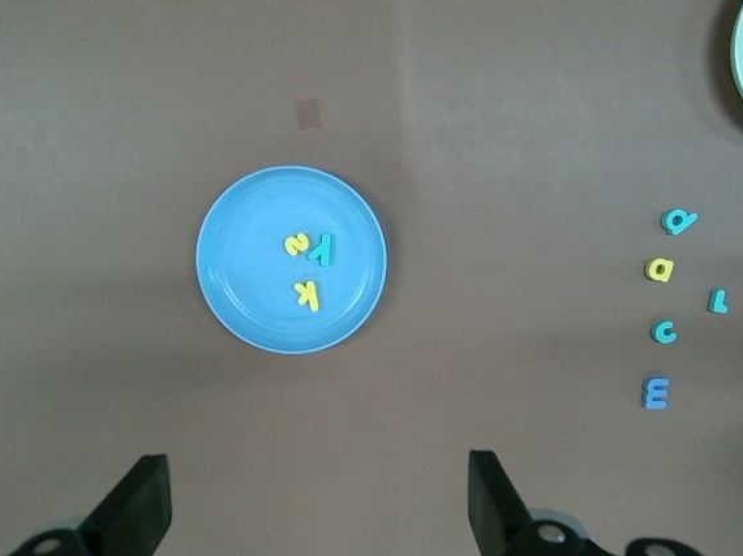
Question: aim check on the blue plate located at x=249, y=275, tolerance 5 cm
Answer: No.

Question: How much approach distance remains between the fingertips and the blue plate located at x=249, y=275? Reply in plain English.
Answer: The forward offset of the blue plate located at x=249, y=275 from the gripper's fingertips along the approach axis is 385 mm.

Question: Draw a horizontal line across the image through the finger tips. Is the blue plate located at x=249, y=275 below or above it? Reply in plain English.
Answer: The blue plate located at x=249, y=275 appears above the finger tips in the image.

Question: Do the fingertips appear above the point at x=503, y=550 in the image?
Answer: Yes.

